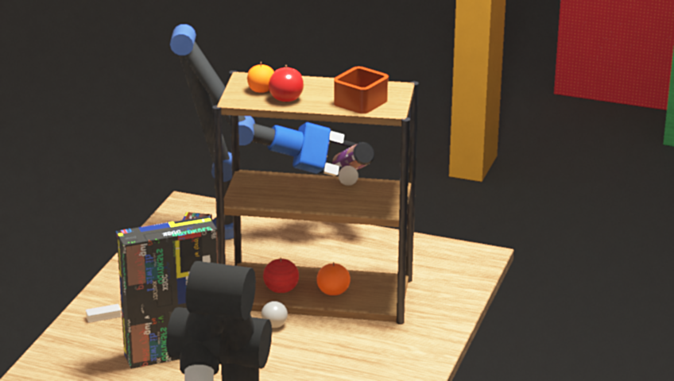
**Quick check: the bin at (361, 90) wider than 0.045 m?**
Yes.

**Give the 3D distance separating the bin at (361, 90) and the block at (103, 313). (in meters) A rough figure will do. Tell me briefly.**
0.8 m or so.

